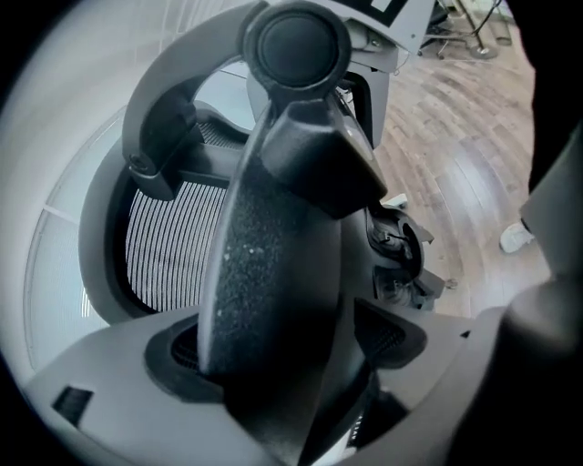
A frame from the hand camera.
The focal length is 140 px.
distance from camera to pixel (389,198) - 35 inches
